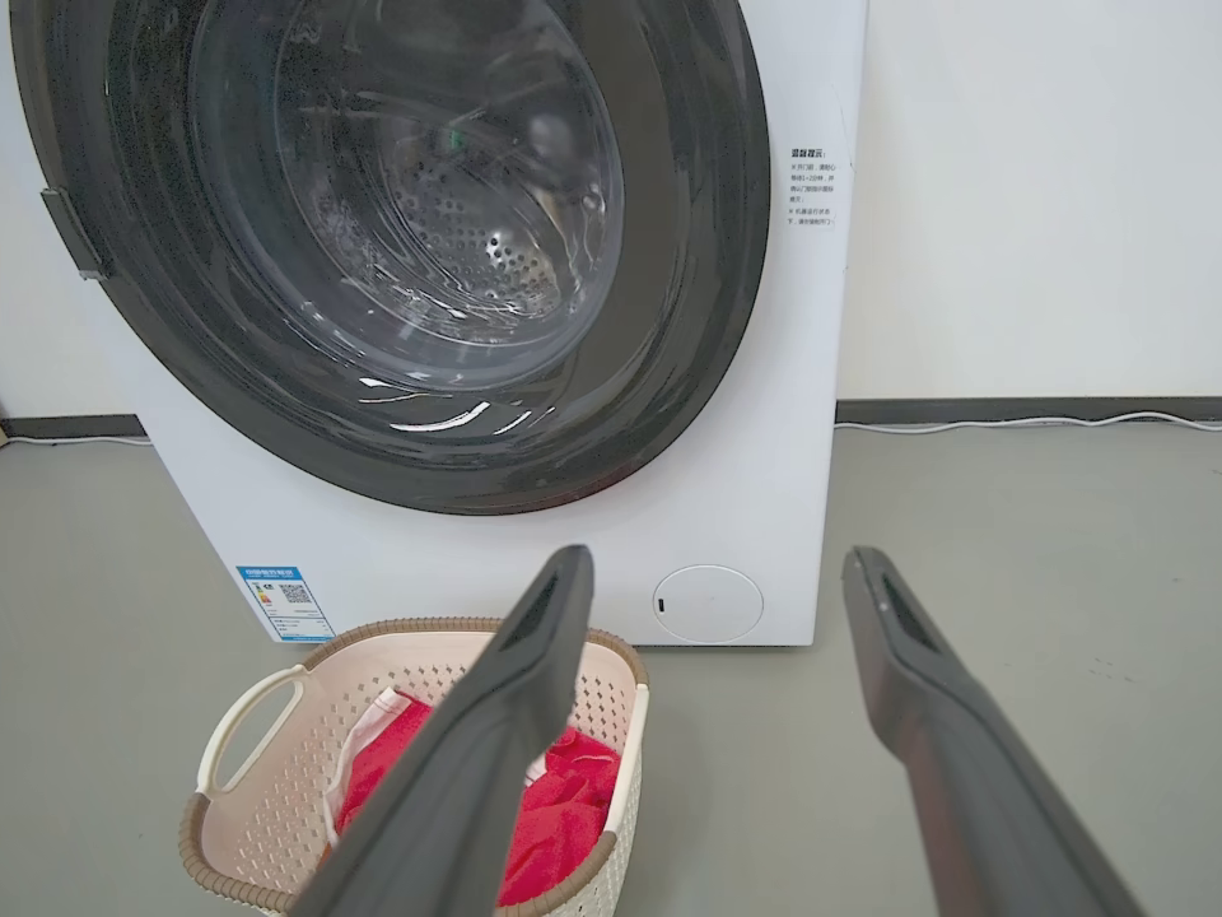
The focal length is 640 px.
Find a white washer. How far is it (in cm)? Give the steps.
Position in the image: (451, 220)
Edge pixels: (92, 322), (839, 322)
Span in pixels = 839 - 92 = 747 px
True span ≈ 54.4 cm
Distance = focal length · true span / span in pixels = 640 · 54.4 / 747 = 46.6 cm
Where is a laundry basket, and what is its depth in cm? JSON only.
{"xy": [253, 819], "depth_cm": 41.7}
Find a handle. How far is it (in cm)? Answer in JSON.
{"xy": [287, 676], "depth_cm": 46.2}
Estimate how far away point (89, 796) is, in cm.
54.1
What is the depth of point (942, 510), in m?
0.770
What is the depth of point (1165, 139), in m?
0.716
